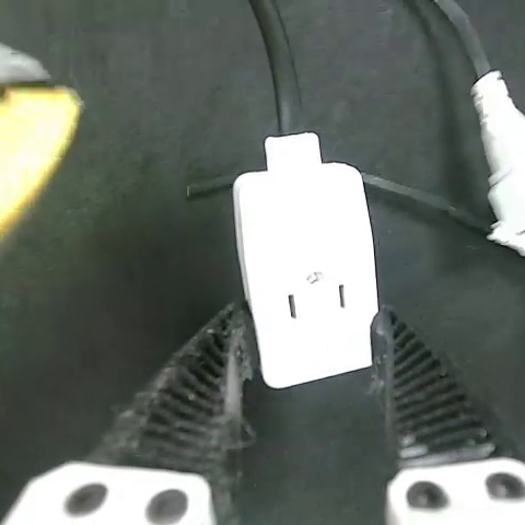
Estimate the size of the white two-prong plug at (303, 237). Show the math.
Real size ≈ 6.3 cm
Edge pixels: (289, 136), (324, 377)
Size in pixels = sqrt((324 - 289)^2 + (377 - 136)^2) = 244 px
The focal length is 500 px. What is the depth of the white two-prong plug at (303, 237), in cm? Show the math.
Depth = focal length * real size / size in pixels = 500 * 6.3 / 244 = 12.9 cm
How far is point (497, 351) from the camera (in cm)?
23.8
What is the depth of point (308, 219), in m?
0.123
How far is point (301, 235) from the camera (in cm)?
12.2
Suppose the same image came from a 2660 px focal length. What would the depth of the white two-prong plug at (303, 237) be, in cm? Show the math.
Depth = focal length * real size / size in pixels = 2660 * 6.3 / 244 = 68.7 cm
